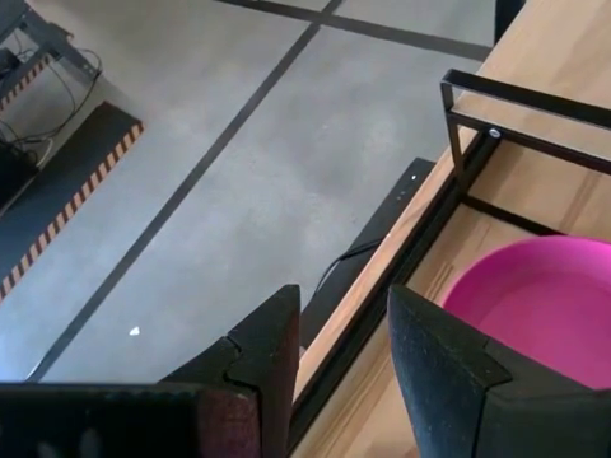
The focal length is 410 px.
What's the depth to the spot at pixel column 494, row 242?
Roughly 38 centimeters
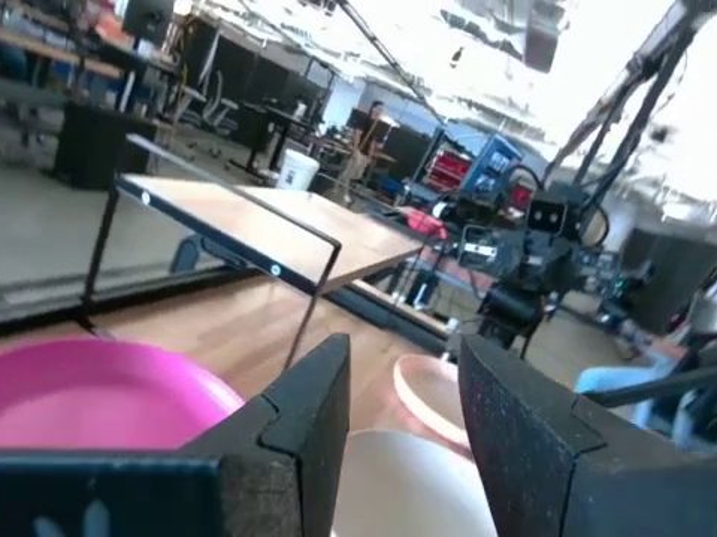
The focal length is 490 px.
What's the depth to the spot at pixel column 566, row 120?
Roughly 453 centimeters
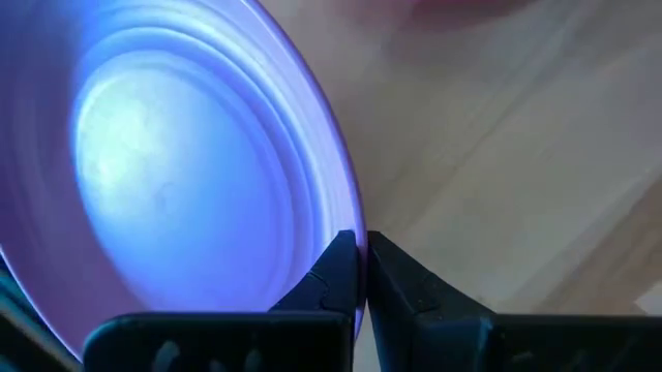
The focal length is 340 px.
What's the depth to the spot at pixel column 25, row 265?
Roughly 17 centimeters
